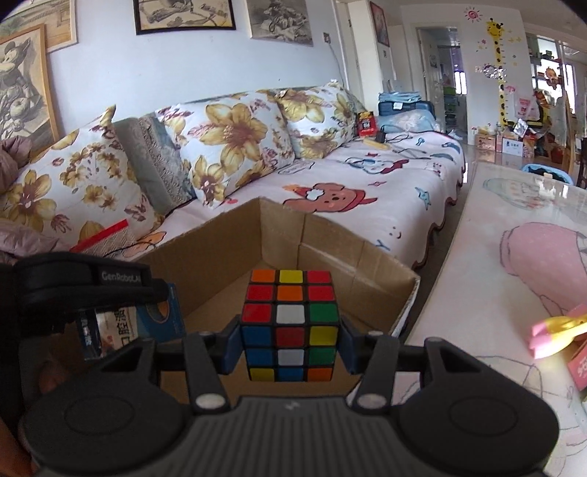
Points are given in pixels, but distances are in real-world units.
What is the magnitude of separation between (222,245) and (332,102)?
43.03 inches

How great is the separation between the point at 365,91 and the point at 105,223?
99.50 inches

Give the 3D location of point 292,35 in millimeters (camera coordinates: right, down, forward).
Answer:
(4, -1237, 1154)

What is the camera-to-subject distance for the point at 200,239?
246 mm

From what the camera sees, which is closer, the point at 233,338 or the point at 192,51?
the point at 233,338

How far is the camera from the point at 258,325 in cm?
10.8

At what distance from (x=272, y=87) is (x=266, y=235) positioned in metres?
1.201

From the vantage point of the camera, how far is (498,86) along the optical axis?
214.9 centimetres

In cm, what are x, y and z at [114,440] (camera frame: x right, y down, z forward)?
(-3.6, 3.7, 3.7)

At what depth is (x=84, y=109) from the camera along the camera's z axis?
23.20 inches

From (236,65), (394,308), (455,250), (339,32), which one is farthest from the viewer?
(339,32)

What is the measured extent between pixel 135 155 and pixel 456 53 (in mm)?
4714

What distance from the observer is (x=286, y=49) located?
45.77 inches

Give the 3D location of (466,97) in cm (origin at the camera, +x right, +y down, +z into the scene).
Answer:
(223.4, -205.4, 253.0)

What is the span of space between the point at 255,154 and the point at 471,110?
3384 millimetres

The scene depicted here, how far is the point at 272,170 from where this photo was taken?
37.04 inches

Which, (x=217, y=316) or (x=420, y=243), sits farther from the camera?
(x=420, y=243)

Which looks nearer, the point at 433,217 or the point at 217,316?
the point at 217,316

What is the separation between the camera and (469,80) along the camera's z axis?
2377mm

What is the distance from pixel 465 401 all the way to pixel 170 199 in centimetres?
86.3

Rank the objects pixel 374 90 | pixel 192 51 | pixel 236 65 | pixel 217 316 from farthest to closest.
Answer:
pixel 374 90 → pixel 236 65 → pixel 192 51 → pixel 217 316

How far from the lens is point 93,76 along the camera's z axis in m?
0.562

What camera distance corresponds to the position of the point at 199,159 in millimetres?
707
